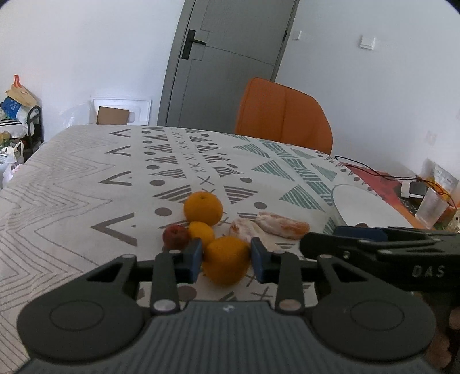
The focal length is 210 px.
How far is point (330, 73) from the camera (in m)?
1.095
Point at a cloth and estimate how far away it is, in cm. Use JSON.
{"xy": [98, 195], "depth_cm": 20.9}
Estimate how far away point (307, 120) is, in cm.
83.9
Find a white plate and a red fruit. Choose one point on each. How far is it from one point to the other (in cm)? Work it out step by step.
White plate: at (356, 205), depth: about 32.4 cm
Red fruit: at (176, 236), depth: about 18.0 cm
Difference across the image: about 26.9 cm
Depth difference = 32.4 - 18.0 = 14.4 cm
Total distance = sqrt(difference across the image^2 + depth difference^2) = sqrt(26.9^2 + 14.4^2) = 30.5 cm
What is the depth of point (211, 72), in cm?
146.0
